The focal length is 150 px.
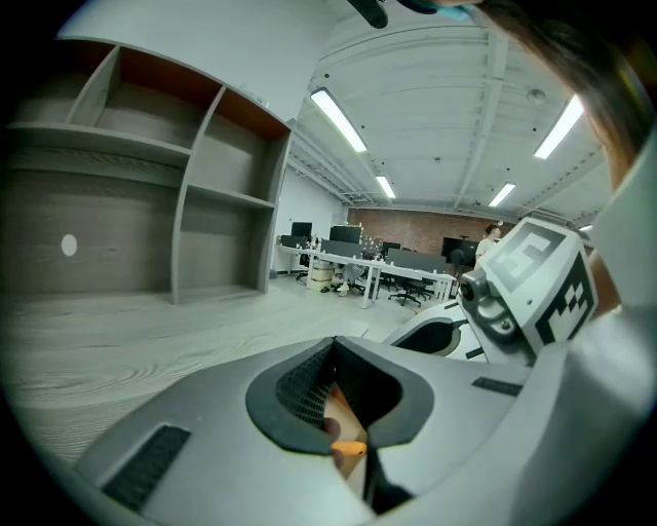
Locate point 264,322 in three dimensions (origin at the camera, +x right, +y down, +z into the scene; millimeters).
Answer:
(-139, 126, 301)

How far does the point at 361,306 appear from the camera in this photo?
8.149 feet

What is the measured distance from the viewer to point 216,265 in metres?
0.43

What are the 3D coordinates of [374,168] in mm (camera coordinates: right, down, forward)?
(1014, -2166, 3214)

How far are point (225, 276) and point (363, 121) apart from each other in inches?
108.02

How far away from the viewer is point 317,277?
3015 millimetres

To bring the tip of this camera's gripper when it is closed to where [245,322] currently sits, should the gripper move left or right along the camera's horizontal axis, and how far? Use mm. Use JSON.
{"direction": "left", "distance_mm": 181}

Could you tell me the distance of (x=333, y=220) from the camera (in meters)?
5.14

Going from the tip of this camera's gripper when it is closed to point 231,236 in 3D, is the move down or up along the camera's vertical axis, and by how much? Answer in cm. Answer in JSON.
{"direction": "up", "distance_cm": 13.8}

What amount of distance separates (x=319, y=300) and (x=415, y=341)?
8.197ft

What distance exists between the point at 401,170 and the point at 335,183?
1968mm

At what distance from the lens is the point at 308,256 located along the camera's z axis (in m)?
3.61

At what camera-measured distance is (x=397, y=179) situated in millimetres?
3492

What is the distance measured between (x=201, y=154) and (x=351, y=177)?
160.18 inches

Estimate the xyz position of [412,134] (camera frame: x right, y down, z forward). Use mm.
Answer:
(1295, -2037, 1874)

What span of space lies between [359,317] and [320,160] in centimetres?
317.6

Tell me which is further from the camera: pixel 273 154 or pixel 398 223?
pixel 398 223

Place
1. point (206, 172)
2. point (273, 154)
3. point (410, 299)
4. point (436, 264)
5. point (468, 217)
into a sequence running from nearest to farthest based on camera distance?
point (206, 172) < point (273, 154) < point (436, 264) < point (410, 299) < point (468, 217)

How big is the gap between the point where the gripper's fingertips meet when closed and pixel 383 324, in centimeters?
216.3

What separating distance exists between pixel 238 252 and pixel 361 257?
2.22 meters

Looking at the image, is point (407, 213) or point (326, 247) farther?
point (407, 213)

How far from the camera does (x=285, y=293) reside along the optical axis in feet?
1.67

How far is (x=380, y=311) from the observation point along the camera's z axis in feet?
7.91

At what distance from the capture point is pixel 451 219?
390.9 centimetres

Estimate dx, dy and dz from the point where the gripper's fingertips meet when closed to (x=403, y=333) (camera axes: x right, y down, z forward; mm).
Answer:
(71, 23, 39)

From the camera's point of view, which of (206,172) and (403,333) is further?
(206,172)

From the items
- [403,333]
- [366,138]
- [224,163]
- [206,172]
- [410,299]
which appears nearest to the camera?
[403,333]
